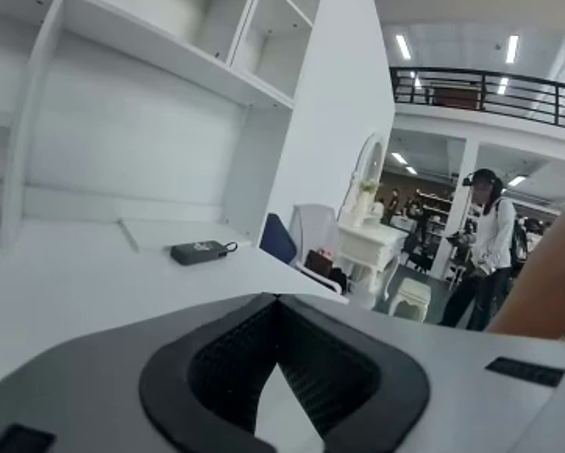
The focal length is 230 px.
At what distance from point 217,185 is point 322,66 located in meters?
0.894

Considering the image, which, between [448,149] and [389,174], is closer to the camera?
[448,149]

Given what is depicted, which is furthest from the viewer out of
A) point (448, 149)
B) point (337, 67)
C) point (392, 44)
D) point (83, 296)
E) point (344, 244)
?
point (448, 149)

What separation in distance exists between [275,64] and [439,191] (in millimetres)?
5789

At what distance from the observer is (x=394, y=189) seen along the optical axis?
565.6 centimetres

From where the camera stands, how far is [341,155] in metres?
1.616

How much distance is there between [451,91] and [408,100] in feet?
2.926

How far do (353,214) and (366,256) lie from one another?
1.356 feet

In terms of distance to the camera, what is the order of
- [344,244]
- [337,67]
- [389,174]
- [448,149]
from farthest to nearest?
[389,174]
[448,149]
[344,244]
[337,67]

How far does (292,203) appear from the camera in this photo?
1.358 m

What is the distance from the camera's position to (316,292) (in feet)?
2.167

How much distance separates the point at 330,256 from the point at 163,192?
3.704ft

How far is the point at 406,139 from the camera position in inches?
190.18

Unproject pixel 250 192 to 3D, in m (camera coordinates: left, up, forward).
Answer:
(0.121, 0.125, 0.876)

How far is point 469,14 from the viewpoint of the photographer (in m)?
2.658

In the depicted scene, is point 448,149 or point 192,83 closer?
point 192,83

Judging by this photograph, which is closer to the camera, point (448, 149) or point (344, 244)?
point (344, 244)

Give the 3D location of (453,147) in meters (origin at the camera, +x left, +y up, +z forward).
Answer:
(-3.845, 1.594, 4.390)

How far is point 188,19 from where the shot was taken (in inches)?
21.44

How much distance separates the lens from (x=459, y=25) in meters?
3.026

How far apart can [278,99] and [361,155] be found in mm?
1401

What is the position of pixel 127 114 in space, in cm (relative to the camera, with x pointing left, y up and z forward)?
(46.6, 31.3, 56.5)

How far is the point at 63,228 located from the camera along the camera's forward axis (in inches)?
19.54
